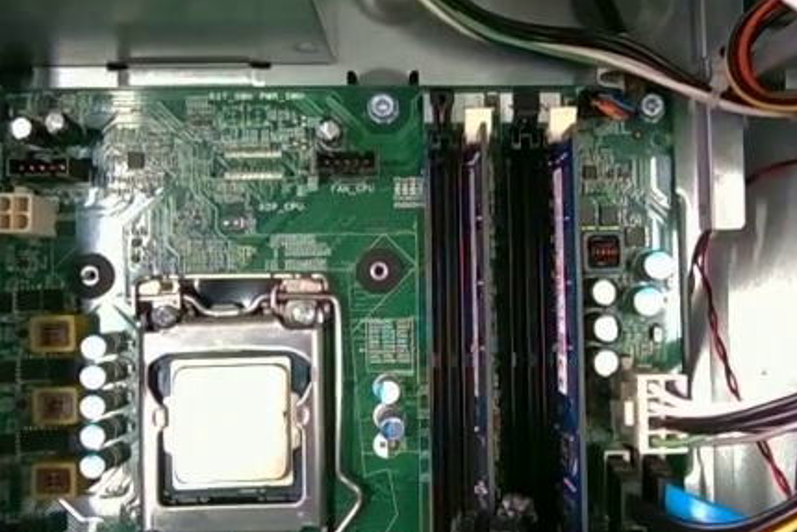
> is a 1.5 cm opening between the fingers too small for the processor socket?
yes
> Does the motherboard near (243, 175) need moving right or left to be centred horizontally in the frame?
right
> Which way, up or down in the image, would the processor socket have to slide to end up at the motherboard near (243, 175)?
up
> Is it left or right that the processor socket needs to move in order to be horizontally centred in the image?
right
